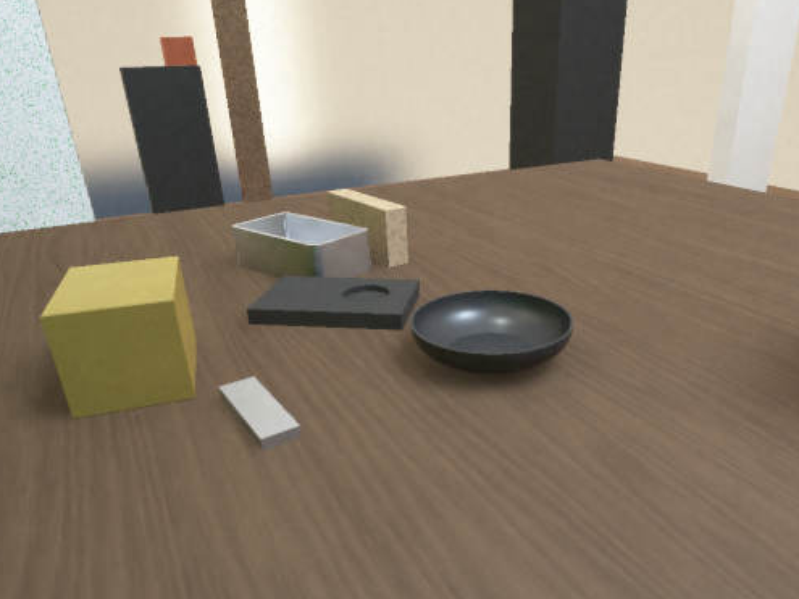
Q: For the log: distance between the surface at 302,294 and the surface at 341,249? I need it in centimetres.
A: 7 centimeters.
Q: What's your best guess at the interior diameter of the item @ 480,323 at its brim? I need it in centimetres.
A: 10 centimeters.
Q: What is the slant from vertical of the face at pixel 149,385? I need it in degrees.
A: 0°.
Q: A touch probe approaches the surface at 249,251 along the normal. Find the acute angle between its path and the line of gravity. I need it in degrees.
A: 90°.
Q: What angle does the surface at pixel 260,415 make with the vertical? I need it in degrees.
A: 90°.
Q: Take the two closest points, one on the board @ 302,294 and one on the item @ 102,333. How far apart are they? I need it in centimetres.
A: 4 centimeters.
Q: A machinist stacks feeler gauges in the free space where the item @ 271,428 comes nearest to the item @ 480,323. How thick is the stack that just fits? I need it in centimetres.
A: 9 centimeters.
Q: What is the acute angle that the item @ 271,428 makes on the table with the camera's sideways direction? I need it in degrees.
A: 59°.
